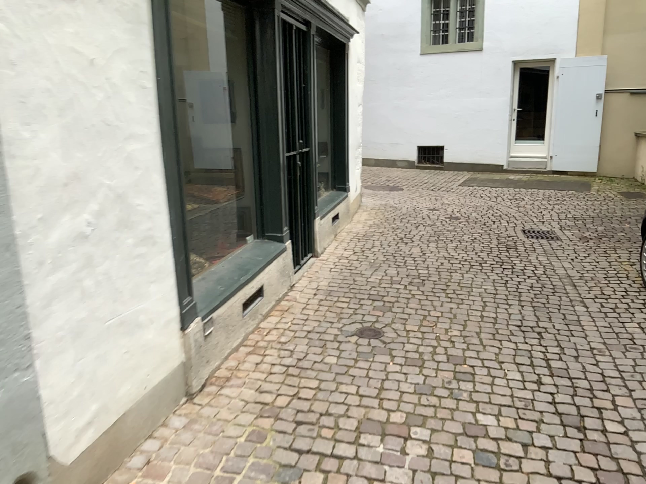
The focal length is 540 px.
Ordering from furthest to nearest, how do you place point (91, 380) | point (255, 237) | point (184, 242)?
point (255, 237)
point (184, 242)
point (91, 380)

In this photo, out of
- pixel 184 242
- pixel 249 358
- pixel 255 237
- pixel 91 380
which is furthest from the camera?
pixel 255 237

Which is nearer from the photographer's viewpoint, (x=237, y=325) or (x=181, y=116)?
(x=237, y=325)

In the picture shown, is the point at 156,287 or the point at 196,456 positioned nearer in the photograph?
the point at 196,456

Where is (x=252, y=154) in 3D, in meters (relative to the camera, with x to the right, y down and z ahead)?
(-0.49, -0.67, 4.06)

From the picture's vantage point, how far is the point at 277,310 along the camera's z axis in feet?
13.1

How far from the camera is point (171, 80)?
8.47 ft

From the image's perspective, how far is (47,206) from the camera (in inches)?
69.8

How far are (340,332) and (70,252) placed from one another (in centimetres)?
205

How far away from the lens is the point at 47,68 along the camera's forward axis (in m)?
1.76

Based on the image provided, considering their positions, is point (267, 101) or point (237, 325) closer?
point (237, 325)

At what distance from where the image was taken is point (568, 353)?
3.29 m

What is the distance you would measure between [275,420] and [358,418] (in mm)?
396

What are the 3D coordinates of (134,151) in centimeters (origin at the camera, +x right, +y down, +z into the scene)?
(-77, -38, 227)

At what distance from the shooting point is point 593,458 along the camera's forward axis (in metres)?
2.30

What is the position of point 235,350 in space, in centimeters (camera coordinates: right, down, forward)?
(-51, 66, 331)

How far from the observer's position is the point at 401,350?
3.31m

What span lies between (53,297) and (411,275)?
3479 millimetres

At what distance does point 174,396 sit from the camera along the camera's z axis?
2629 millimetres

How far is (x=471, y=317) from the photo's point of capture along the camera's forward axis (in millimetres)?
3840

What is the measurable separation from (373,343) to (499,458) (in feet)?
4.07

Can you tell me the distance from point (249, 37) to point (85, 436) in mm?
2916

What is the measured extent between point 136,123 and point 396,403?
1.81 m
